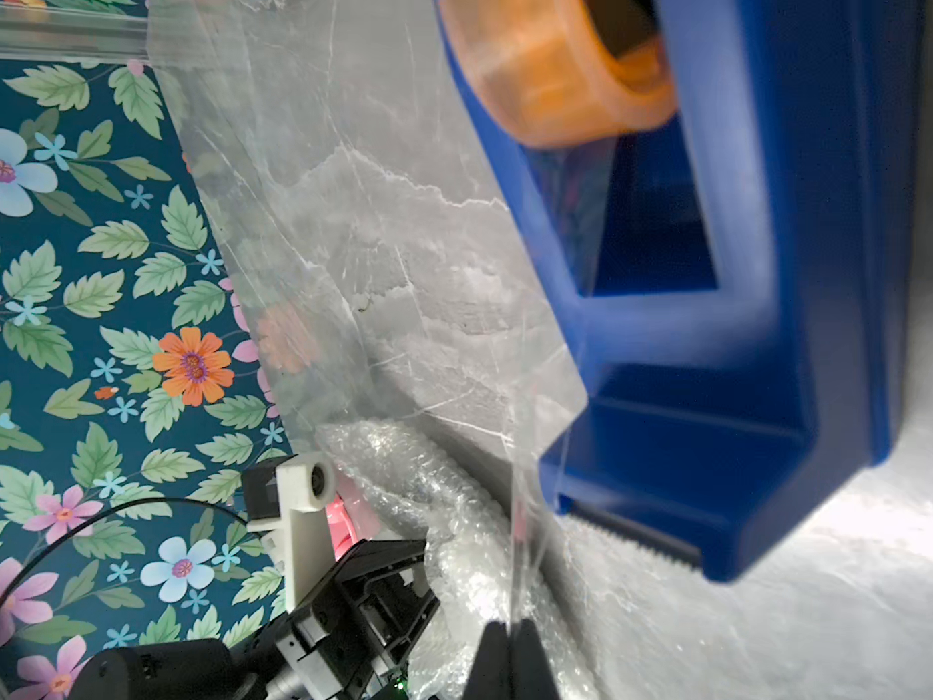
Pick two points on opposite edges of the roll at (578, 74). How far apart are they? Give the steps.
True span: about 3.1 cm
Edges: (464, 74), (671, 74)
Span in pixels = 671 - 464 = 207 px
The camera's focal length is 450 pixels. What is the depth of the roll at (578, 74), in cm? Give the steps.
Depth = focal length * true span / span in pixels = 450 * 3.1 / 207 = 6.7 cm
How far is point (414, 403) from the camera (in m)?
0.281
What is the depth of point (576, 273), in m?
0.094
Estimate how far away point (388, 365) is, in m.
0.291
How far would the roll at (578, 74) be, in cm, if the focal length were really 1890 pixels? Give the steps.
Depth = focal length * true span / span in pixels = 1890 * 3.1 / 207 = 28.3 cm
